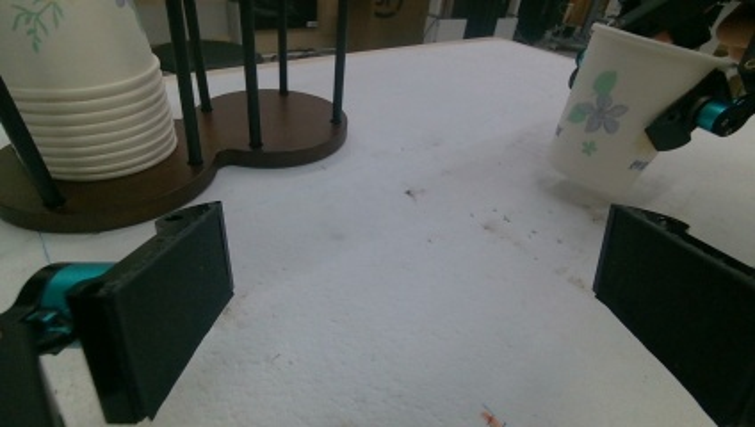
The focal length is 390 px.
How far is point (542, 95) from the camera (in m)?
0.42
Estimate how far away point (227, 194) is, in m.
0.21
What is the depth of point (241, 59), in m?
1.08
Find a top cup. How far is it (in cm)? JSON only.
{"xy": [73, 45], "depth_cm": 15.8}
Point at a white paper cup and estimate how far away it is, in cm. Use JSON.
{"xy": [638, 72], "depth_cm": 19.4}
